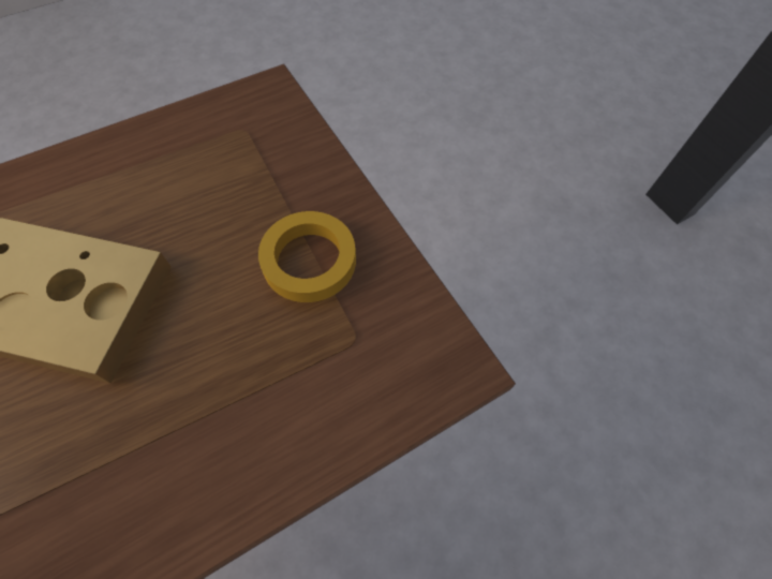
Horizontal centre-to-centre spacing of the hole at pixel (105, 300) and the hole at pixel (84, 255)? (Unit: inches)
2.7 inches
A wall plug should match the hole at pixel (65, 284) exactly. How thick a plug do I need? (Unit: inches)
1.6 inches
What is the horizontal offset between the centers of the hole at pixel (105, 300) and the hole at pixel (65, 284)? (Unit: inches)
2.0 inches
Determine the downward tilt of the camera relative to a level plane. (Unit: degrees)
62°
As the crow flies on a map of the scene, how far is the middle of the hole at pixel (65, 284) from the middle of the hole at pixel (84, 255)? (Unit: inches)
1.5 inches
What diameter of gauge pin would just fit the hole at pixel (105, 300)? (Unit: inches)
1.8 inches
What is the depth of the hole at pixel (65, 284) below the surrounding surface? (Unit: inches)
0.9 inches
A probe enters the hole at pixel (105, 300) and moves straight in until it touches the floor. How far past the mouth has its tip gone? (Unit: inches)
0.5 inches
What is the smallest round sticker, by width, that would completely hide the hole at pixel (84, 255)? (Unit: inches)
0.5 inches
